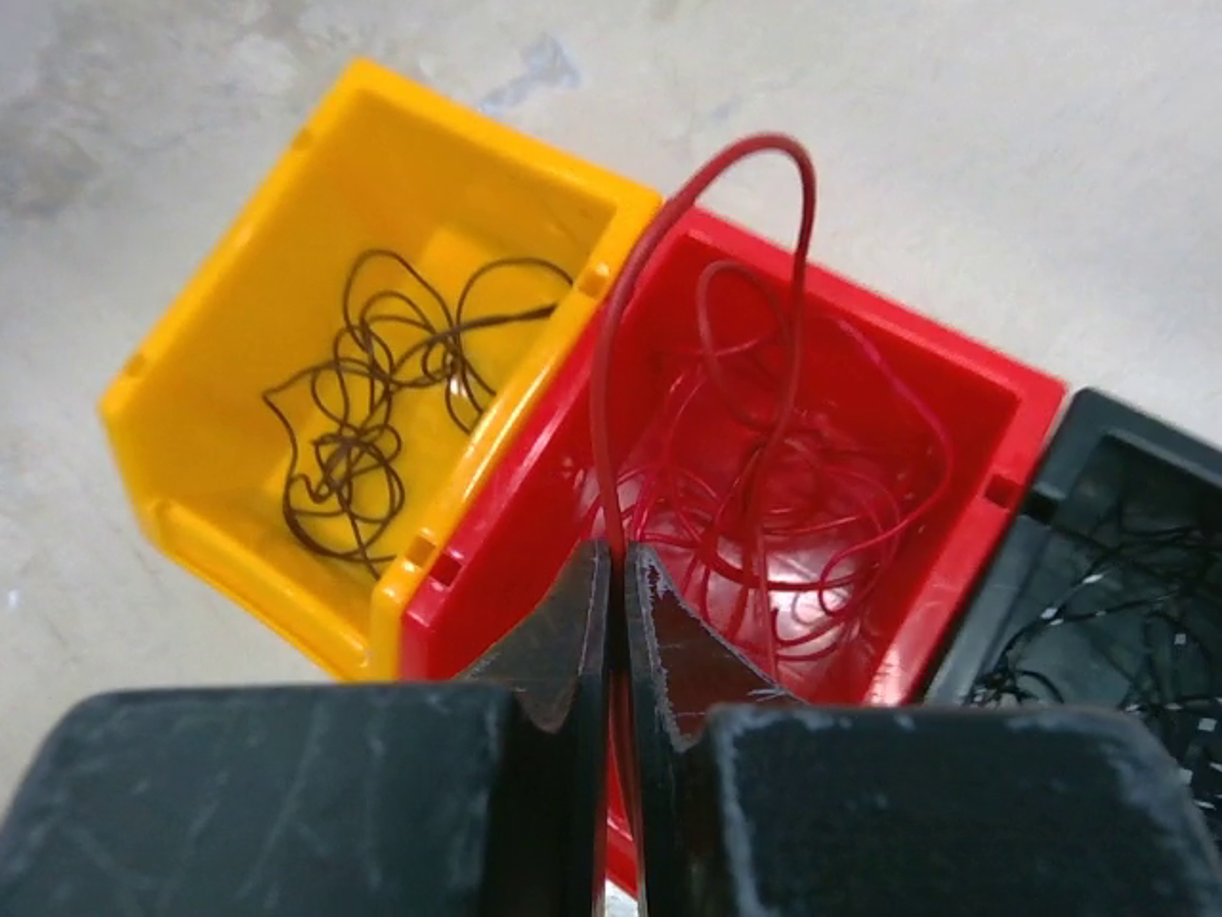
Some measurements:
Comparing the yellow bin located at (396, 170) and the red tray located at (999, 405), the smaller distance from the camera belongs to the red tray.
